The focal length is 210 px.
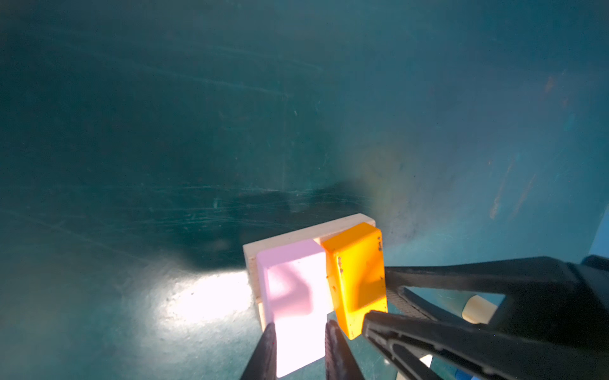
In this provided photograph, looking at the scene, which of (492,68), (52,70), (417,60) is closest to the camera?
(52,70)

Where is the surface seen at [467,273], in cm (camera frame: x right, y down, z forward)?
(8.7, 3.3, 11.1)

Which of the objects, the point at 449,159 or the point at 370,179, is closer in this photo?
the point at 370,179

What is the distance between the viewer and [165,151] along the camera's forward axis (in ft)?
0.290

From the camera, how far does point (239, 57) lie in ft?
0.296

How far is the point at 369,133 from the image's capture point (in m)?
0.127

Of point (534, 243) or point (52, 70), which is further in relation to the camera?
point (534, 243)

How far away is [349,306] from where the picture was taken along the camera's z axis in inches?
4.29

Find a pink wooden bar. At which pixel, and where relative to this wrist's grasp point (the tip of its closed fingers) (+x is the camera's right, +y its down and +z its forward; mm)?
[292,289], offset (-3, -14, 5)

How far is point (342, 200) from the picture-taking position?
0.132 metres

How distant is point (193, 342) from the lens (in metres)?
0.116

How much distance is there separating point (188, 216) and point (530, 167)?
306mm

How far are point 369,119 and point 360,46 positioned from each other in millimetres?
35

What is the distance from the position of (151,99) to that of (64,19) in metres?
0.029

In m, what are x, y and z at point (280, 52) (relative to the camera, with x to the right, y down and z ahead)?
(-0.009, -0.064, 0.096)

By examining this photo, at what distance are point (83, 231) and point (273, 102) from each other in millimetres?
93

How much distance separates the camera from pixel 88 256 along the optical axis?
0.087 m

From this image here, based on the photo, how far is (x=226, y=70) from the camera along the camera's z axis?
90mm
